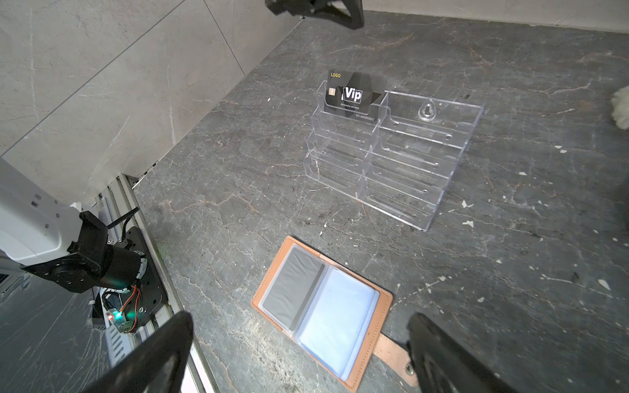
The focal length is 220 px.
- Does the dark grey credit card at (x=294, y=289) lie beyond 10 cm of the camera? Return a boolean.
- True
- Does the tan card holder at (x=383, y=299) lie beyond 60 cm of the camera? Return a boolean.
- False
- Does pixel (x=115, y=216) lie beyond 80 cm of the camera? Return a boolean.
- False
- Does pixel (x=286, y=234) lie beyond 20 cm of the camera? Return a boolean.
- True
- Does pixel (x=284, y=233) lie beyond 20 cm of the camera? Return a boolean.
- True
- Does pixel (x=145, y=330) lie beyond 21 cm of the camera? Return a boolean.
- True
